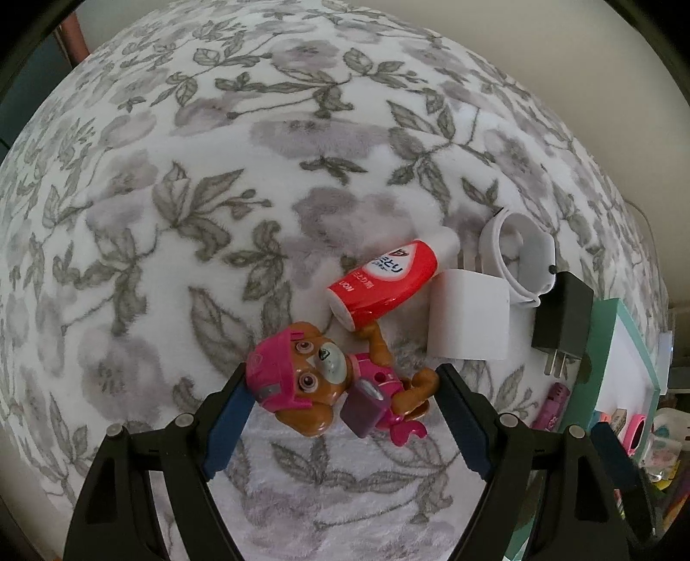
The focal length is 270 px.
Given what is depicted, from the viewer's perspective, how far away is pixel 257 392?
9.2 cm

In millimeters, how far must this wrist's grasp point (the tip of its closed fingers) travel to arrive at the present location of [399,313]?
40

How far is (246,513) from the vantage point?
10.6 centimetres

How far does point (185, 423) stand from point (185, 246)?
9.4 cm

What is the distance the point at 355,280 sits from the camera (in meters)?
0.113

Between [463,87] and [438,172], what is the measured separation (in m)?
0.138

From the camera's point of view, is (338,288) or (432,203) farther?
(432,203)

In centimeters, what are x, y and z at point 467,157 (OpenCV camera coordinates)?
(8.5, -9.5, 15.0)

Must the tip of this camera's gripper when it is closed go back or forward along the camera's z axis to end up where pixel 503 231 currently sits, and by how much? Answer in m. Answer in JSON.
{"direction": "forward", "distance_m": 0.023}

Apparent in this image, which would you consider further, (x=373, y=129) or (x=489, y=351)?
(x=373, y=129)

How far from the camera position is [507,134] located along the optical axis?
0.558 feet

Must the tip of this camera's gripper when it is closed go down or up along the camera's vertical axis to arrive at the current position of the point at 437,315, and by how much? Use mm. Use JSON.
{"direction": "up", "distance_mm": 26}

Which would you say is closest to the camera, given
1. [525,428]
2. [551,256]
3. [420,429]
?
[525,428]

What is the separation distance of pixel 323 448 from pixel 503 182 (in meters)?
0.209

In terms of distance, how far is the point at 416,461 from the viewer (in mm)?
125

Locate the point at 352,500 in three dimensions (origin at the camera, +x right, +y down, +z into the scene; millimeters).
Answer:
(5, 114, 117)

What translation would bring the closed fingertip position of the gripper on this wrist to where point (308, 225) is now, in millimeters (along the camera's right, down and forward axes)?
(-18, -72, 4)

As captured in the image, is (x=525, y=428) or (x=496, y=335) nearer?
(x=525, y=428)

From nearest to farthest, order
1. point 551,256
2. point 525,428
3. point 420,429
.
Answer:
point 525,428 → point 420,429 → point 551,256

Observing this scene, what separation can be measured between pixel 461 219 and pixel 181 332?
0.173 m

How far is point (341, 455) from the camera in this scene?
120 mm

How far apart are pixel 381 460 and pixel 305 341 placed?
8.4 cm

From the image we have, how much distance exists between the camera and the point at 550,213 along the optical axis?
6.54 inches

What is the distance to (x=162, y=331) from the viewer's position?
0.378 feet

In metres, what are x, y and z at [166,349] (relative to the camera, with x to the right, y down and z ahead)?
(-0.092, 0.028, 0.114)

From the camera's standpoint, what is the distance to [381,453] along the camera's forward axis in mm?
123

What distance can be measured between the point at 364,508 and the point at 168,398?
12.5 cm
